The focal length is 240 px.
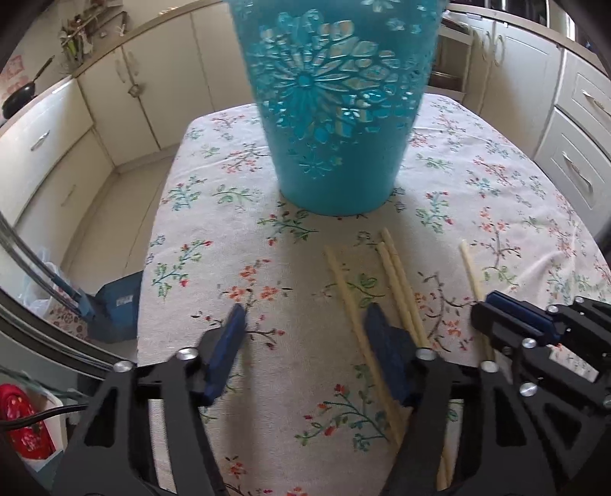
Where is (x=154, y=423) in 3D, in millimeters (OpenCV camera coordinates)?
(-84, 99, 84)

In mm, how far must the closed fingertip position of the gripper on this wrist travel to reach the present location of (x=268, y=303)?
20

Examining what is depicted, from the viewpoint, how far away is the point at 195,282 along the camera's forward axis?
0.467 feet

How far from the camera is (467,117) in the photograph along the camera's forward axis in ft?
0.922

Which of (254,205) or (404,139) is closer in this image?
(404,139)

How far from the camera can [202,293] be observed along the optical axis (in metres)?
0.137

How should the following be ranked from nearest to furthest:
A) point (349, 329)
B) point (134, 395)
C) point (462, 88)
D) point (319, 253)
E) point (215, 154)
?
point (134, 395) < point (349, 329) < point (319, 253) < point (215, 154) < point (462, 88)

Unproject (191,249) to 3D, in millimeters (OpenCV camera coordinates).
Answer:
(-83, 1, 158)

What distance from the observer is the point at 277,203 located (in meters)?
0.182

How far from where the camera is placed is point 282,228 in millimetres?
166

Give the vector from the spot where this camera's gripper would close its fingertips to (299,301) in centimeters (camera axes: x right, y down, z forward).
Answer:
(-0.2, -0.4, 0.1)

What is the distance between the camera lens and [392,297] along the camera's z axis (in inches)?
5.00

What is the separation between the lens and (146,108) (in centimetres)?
80.4

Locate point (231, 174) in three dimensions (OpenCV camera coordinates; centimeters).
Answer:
(-6.8, -6.9, 20.7)

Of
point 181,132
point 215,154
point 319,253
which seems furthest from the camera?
point 181,132

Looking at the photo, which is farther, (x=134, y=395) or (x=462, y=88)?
(x=462, y=88)

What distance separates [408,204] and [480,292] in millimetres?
88

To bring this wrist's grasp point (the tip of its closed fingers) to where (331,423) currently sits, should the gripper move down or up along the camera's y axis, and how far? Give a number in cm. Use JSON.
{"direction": "down", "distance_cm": 4.9}

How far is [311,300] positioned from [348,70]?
121mm

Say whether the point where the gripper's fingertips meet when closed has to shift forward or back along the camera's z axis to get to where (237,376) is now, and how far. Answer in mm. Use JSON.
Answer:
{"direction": "back", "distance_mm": 24}

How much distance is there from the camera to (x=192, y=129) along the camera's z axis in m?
0.282

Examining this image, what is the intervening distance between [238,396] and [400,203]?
17.3cm

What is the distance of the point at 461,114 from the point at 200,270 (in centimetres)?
44.3

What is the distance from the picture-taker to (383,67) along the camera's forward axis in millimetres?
79

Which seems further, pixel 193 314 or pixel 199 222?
pixel 199 222

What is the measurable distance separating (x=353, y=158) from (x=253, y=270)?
91 millimetres

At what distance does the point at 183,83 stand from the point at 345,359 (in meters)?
1.180
